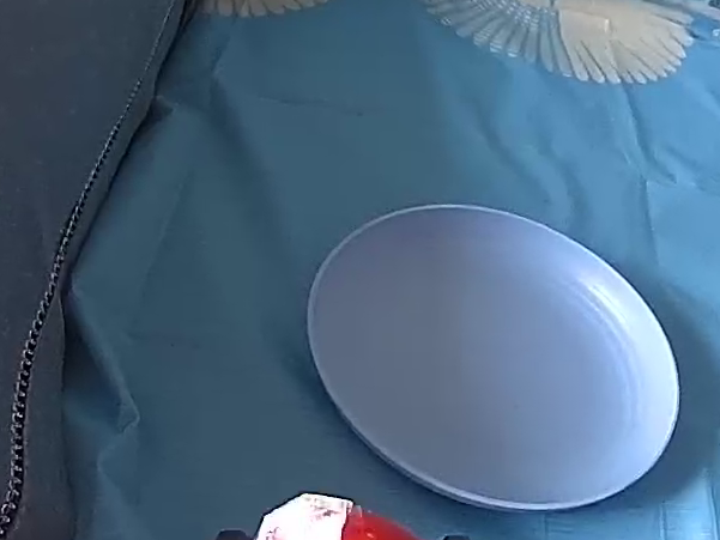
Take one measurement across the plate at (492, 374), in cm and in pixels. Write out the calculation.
True size ≈ 19.9 cm
Edge pixels: (332, 249), (651, 469)
Size in pixels = √((651 − 332)² + (469 − 249)²) = 388 px
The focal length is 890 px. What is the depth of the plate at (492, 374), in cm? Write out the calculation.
Distance = focal length × true size / size in pixels = 890 × 19.9 / 388 = 45.6 cm
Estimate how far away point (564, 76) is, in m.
0.670
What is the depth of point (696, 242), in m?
0.570
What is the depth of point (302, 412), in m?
0.422
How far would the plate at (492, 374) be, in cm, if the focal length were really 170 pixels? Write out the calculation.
Distance = focal length × true size / size in pixels = 170 × 19.9 / 388 = 8.7 cm
